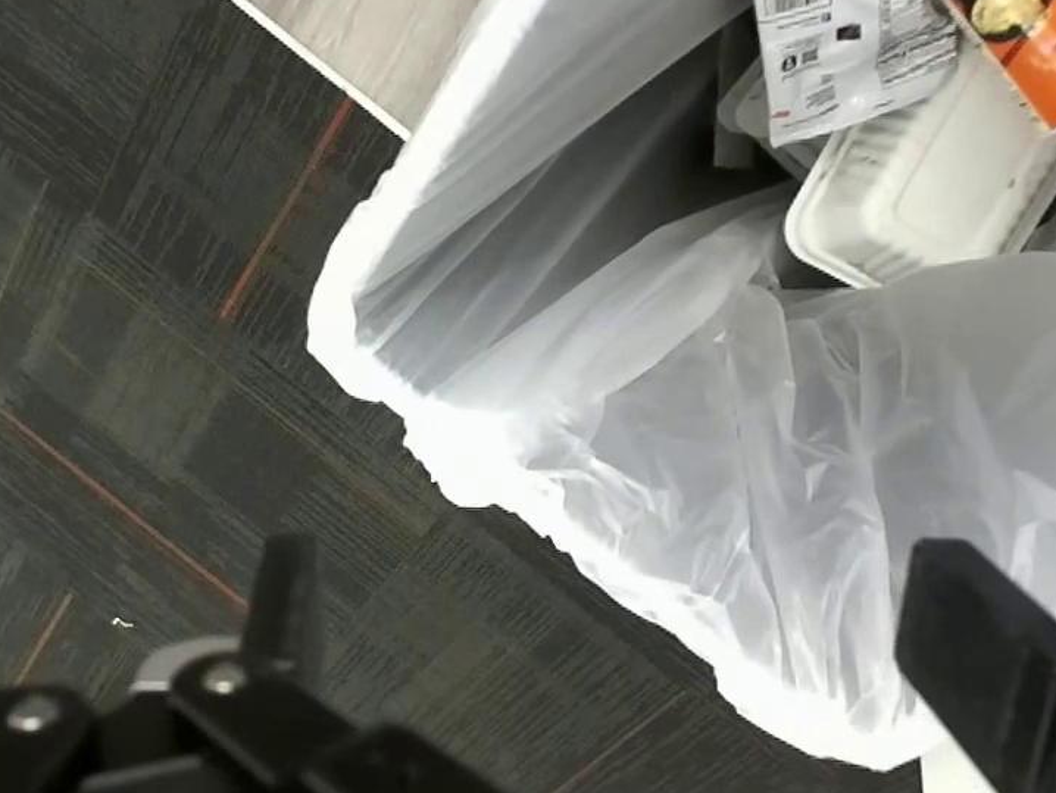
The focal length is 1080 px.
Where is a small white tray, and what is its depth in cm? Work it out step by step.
Pixel: (933, 184)
Opposite edges: (854, 126), (1030, 235)
Size in the image = sqrt((1030 - 854)^2 + (235 - 126)^2) = 207 px
Physical size ≈ 13.7 cm
Depth = focal length * physical size / size in the image = 1080 * 13.7 / 207 = 71.5 cm
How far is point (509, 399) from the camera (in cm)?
54.9
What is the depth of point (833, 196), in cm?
74.8
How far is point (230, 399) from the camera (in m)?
1.478
